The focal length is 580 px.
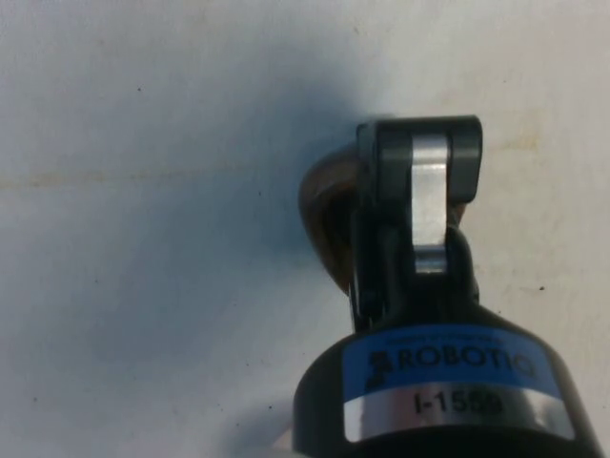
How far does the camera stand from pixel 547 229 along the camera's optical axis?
0.307 m

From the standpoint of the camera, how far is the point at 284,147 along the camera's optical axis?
260mm

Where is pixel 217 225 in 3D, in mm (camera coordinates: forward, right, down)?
(285, -44, -7)

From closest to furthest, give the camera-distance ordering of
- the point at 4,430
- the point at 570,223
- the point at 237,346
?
the point at 570,223, the point at 237,346, the point at 4,430

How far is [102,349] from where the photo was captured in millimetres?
335

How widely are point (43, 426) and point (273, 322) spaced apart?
0.172m

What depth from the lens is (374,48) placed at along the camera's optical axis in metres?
0.235

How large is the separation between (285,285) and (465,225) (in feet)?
0.330

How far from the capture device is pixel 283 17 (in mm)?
224

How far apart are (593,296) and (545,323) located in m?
0.032

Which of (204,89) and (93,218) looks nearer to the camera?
(204,89)

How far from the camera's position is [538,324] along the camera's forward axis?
0.357 metres

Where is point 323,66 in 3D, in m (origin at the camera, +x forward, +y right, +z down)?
(0.238, 0.007, -0.071)

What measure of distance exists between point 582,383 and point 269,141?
28.9 cm

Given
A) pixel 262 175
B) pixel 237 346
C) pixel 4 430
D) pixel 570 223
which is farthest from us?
pixel 4 430

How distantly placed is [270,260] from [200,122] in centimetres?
8.6

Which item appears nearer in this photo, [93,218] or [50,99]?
[50,99]

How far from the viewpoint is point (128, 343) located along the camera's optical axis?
1.093ft

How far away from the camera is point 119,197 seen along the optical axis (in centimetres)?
26.9

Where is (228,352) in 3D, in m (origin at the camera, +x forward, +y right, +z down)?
(0.347, -0.047, 0.067)

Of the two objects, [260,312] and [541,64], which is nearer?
[541,64]

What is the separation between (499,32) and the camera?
236 mm

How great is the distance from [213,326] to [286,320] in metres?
0.042
